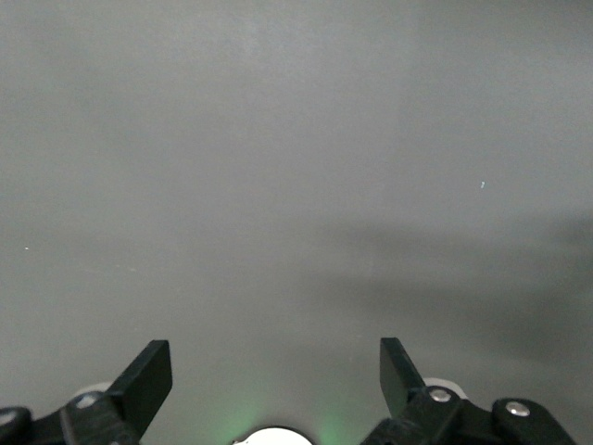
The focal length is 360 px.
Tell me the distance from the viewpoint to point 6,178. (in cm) 56.5cm.
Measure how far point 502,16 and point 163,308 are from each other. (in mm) 642mm.
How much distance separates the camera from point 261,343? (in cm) 60.0cm.
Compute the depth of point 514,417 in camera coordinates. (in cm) 9.3cm.
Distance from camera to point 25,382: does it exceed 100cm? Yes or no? No.
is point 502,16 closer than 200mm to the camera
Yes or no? No.
